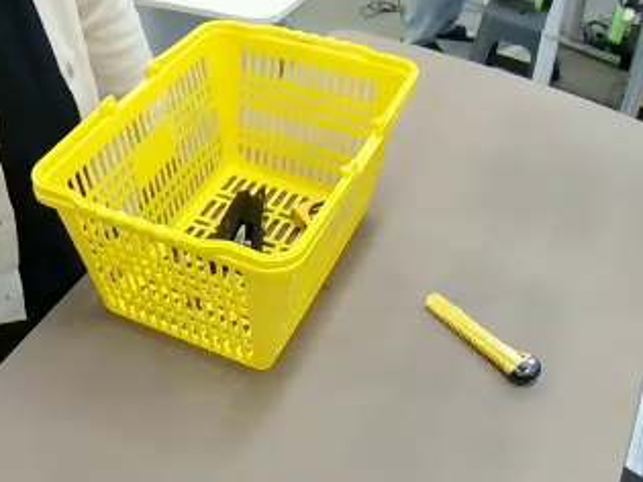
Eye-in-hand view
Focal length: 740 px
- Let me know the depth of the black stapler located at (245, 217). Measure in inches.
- 32.2 in.
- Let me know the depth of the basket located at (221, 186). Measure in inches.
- 35.3 in.
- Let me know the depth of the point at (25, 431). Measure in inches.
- 24.8 in.
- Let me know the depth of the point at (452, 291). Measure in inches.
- 31.6 in.
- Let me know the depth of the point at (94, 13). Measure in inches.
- 32.6 in.
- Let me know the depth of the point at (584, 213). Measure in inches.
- 36.5 in.
